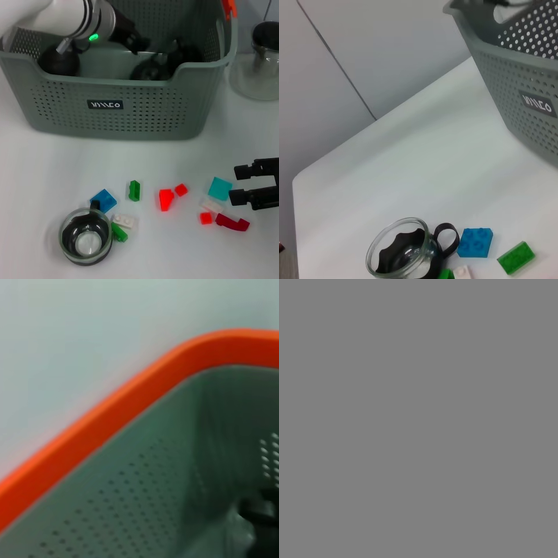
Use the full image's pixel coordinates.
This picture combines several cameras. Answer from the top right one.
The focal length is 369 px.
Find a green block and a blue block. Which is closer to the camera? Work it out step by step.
Green block: at (517, 256), depth: about 34.9 cm
Blue block: at (475, 242), depth: about 38.6 cm
Compare the depths: 34.9 < 38.6
Closer: green block
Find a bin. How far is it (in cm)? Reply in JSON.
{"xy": [536, 107], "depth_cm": 36.5}
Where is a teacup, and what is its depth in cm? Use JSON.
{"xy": [406, 256], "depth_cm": 41.3}
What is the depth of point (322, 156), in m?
0.881
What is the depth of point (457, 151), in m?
0.561
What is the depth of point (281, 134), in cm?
83.3
